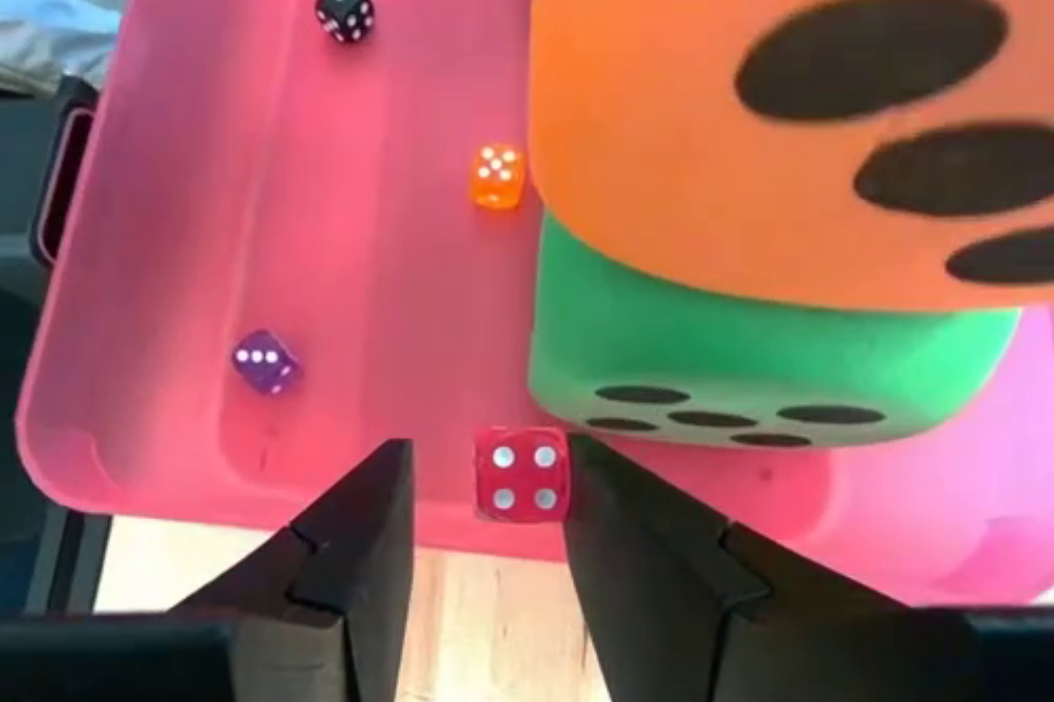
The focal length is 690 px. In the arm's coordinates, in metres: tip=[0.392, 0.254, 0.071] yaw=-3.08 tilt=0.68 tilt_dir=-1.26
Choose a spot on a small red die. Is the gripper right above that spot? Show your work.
Small red die: pixel (519, 454)
Spot straight below the gripper: (500, 476)
Gap right in the picture: about 0.003 m
Gap up in the picture: about 0.003 m
Picture right, in the arm's axes = (cos(yaw), sin(yaw)) = (cos(-3.08), sin(-3.08)) = (-0.998, -0.062)
Picture up, in the arm's axes = (-sin(yaw), cos(yaw)) = (0.062, -0.998)
Move = gap right * picture right + gap up * picture up = 0.003 * (-0.998, -0.062) + 0.003 * (0.062, -0.998) = (-0.003, -0.003) m
Target = tip + move = (0.392, 0.254) + (-0.003, -0.003) = (0.389, 0.251) m
Length of the move = sqrt((-0.003)^2 + (-0.003)^2) = 0.004 m
Lined up (within 0.02 m)? 0.004 < 0.02, so yes
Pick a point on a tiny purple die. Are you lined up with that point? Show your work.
Tiny purple die: pixel (262, 361)
Spot straight below the gripper: (500, 476)
Gap right in the picture: about -0.071 m
Gap up in the picture: about 0.040 m
Picture right, in the arm's axes = (cos(yaw), sin(yaw)) = (cos(-3.08), sin(-3.08)) = (-0.998, -0.062)
Picture up, in the arm's axes = (-sin(yaw), cos(yaw)) = (0.062, -0.998)
Move = gap right * picture right + gap up * picture up = -0.071 * (-0.998, -0.062) + 0.040 * (0.062, -0.998) = (0.073, -0.036) m
Target = tip + move = (0.392, 0.254) + (0.073, -0.036) = (0.465, 0.218) m
Length of the move = sqrt(0.073^2 + (-0.036)^2) = 0.081 m
Lined up (within 0.02 m)? 0.081 >= 0.02, so no
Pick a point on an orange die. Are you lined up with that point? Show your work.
Orange die: pixel (502, 163)
Spot straight below the gripper: (500, 476)
Gap right in the picture: about -0.004 m
Gap up in the picture: about 0.096 m
Picture right, in the arm's axes = (cos(yaw), sin(yaw)) = (cos(-3.08), sin(-3.08)) = (-0.998, -0.062)
Picture up, in the arm's axes = (-sin(yaw), cos(yaw)) = (0.062, -0.998)
Move = gap right * picture right + gap up * picture up = -0.004 * (-0.998, -0.062) + 0.096 * (0.062, -0.998) = (0.010, -0.096) m
Target = tip + move = (0.392, 0.254) + (0.010, -0.096) = (0.402, 0.158) m
Length of the move = sqrt(0.010^2 + (-0.096)^2) = 0.097 m
Lined up (within 0.02 m)? 0.097 >= 0.02, so no
